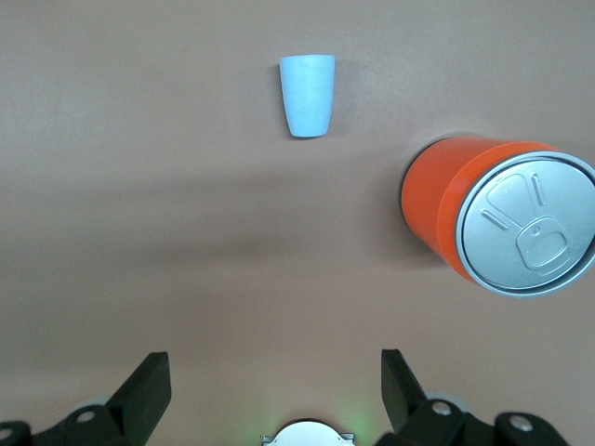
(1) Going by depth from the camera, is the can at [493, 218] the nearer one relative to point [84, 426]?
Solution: no
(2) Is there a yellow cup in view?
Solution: no
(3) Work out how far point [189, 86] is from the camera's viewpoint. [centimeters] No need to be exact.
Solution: approx. 54 cm
